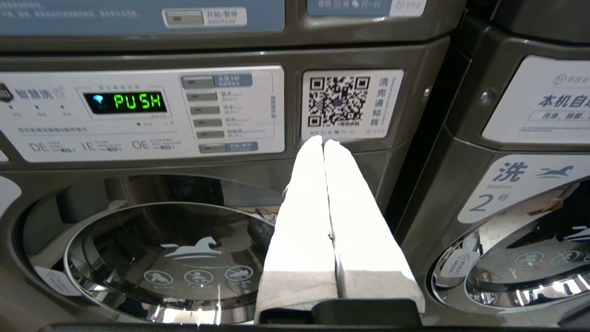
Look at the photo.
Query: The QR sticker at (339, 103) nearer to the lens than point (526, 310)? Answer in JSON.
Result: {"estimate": true}
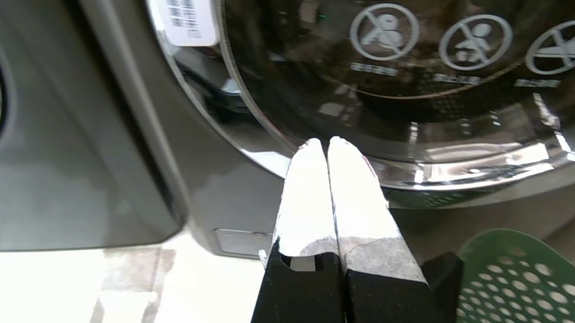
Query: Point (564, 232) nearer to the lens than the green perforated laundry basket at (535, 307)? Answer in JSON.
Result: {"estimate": false}
